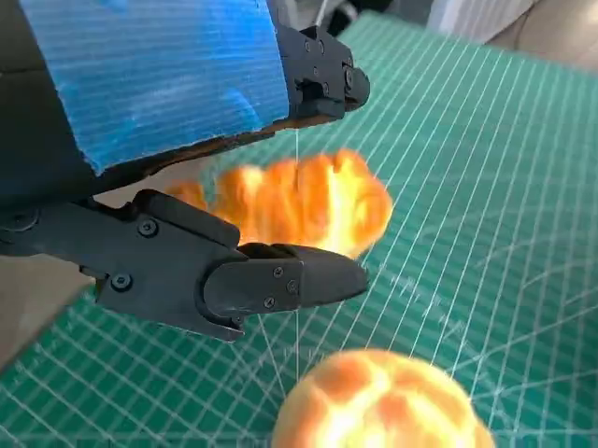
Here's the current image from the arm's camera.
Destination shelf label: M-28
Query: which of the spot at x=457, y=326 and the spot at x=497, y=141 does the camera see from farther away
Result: The spot at x=497, y=141
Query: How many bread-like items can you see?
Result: Two.
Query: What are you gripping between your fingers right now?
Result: Nothing, it seems.
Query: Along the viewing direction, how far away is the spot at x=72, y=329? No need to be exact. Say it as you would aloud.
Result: Seventeen centimetres
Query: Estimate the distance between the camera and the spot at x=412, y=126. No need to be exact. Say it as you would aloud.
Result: Twenty-six centimetres
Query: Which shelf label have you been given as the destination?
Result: M-28
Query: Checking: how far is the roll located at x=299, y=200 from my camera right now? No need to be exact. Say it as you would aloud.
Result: Sixteen centimetres
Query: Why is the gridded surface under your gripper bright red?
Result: It isn't red; it's green.
